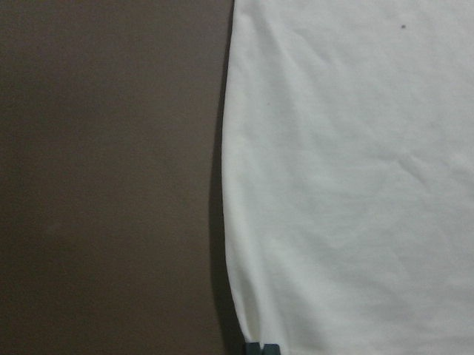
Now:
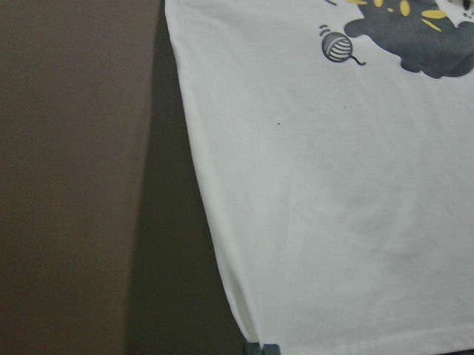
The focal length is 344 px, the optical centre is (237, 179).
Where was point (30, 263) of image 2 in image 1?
[46, 200]
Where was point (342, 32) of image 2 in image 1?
out of view
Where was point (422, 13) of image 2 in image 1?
out of view
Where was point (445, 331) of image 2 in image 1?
out of view
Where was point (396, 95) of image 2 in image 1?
out of view
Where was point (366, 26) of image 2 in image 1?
out of view
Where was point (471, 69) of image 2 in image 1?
out of view
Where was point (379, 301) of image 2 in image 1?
out of view
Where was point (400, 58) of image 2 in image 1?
out of view
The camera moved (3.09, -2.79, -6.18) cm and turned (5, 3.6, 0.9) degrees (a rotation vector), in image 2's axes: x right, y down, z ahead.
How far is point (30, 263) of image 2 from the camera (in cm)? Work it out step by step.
In image 1: (46, 200)
Lens distortion: small
Without the rotation = (46, 200) rotated by (-5, -3.6, -0.9) degrees = (15, 235)
Parallax in y = 235 - 263 = -28 px
Pixels from centre = 235 - 179 = 56 px
Depth = (focal length * move down - pixels from centre * move ahead) / parallax = (344 * (-2.79) - 56 * (-6.18)) / (-28) = (-959.76 - (-346.08)) / (-28) = -613.68 / (-28) = 21.9 cm
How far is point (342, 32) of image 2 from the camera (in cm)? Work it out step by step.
In image 1: out of view, so can't triangulate
Depth by eye ≈ 30.1 cm
